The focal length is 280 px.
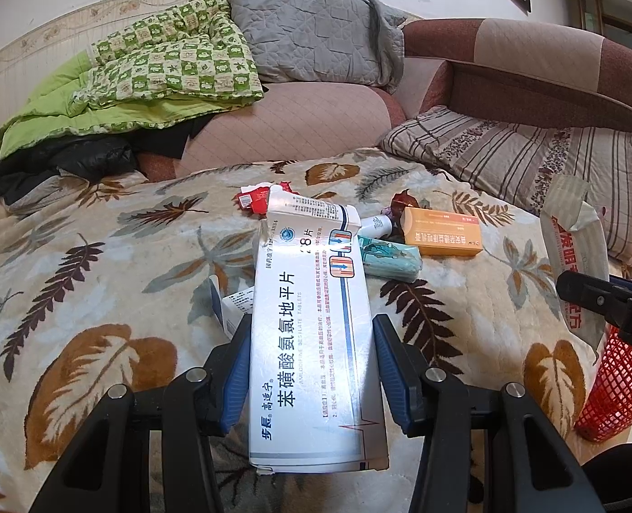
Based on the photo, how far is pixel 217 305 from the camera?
0.223 meters

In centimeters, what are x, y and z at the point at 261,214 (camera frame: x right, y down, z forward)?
(-7.6, -5.8, 38.1)

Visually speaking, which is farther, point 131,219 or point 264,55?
point 264,55

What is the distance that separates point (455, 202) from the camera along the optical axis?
1.489ft

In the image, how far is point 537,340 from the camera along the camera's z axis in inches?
7.62

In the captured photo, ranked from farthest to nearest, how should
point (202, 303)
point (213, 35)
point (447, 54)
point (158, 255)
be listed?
point (447, 54) > point (213, 35) > point (158, 255) > point (202, 303)

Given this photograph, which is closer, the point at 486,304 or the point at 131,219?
the point at 486,304

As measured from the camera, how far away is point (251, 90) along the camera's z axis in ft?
1.779

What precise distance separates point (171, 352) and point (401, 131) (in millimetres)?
762

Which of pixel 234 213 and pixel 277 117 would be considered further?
pixel 277 117

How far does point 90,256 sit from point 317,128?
0.598m

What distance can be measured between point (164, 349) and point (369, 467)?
170mm

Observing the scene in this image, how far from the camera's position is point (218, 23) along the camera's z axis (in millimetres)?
524

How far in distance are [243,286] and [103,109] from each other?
1.775ft

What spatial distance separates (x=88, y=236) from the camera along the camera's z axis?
0.990 feet

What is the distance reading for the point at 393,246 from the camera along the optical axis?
0.297m

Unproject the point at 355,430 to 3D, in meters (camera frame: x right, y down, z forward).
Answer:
(0.014, 0.063, 0.086)

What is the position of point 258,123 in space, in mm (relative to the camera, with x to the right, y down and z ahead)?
(-138, -316, 603)

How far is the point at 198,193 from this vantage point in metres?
0.440

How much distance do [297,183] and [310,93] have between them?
1.194 ft

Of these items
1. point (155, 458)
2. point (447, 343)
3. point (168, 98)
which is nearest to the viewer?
point (155, 458)

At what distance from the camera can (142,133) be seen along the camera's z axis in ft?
1.612

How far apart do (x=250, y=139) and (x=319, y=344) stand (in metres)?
0.609
